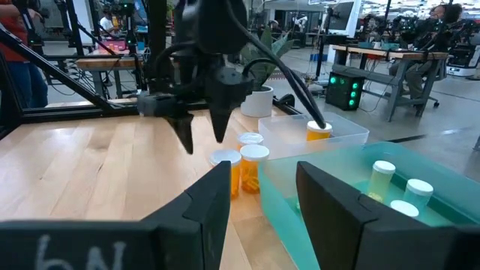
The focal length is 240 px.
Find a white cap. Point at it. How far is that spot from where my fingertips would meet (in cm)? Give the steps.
Where the fingertips would meet: at (263, 176), depth: about 10.9 cm
White cap: at (253, 152), depth: about 37.6 cm
Ahead = object depth - fingertip depth = 37.6 - 10.9 = 26.7 cm
Right of the fingertips: about 1.1 cm
Down from the fingertips: about 0.9 cm
Total distance = sqrt(ahead^2 + right^2 + down^2) = sqrt(26.7^2 + 1.1^2 + 0.9^2) = 26.7 cm
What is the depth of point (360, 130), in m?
0.47
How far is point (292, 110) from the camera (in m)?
0.73
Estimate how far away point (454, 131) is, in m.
2.80
